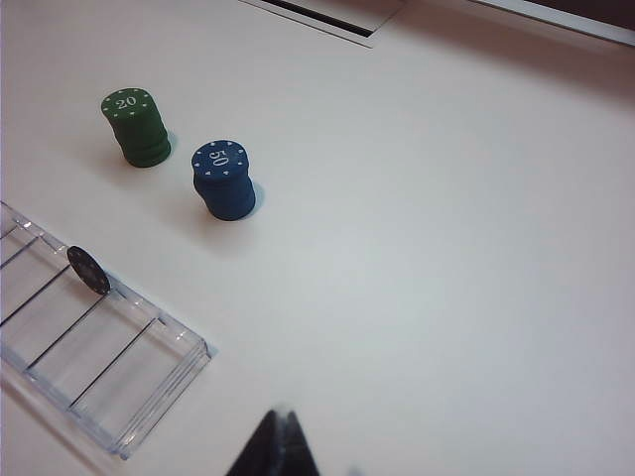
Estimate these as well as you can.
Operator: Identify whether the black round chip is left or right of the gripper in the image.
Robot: left
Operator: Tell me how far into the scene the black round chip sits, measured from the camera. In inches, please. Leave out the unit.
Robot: 11.7
